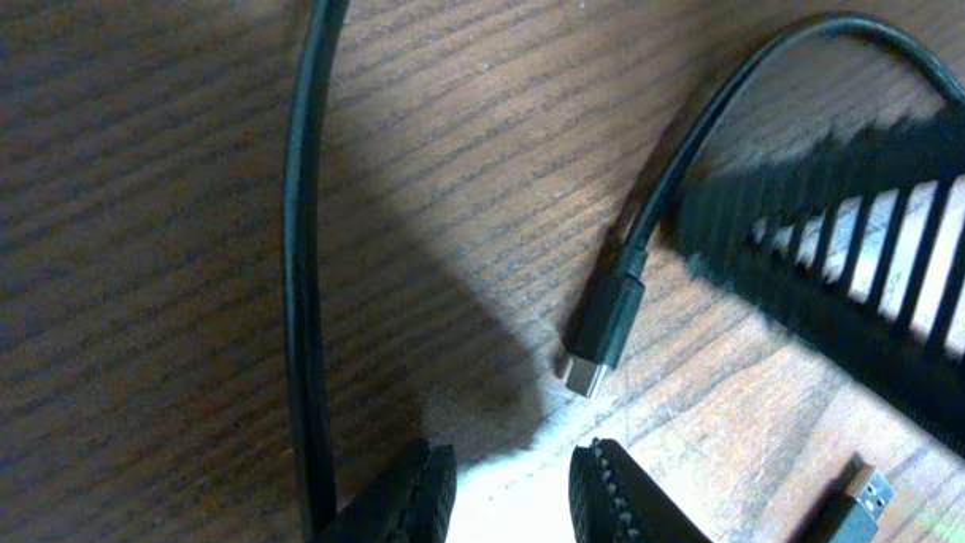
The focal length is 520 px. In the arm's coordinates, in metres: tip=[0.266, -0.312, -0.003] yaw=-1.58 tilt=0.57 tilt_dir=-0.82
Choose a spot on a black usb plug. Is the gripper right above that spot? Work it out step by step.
Black usb plug: at (837, 537)
Spot straight below the gripper: (487, 450)
Gap right in the picture ≈ 0.104 m
Gap up in the picture ≈ -0.040 m
Picture right, in the arm's axes = (cos(yaw), sin(yaw)) = (cos(-1.58), sin(-1.58)) = (-0.009, -1.000)
Picture up, in the arm's axes = (-sin(yaw), cos(yaw)) = (1.000, -0.009)
Move = gap right * picture right + gap up * picture up = 0.104 * (-0.009, -1.000) + (-0.040) * (1.000, -0.009) = (-0.041, -0.104) m
Target = tip + move = (0.266, -0.312) + (-0.041, -0.104) = (0.225, -0.416) m
Length of the move = sqrt((-0.041)^2 + (-0.104)^2) = 0.112 m
Lined up (within 0.02 m)? 0.112 >= 0.02, so no
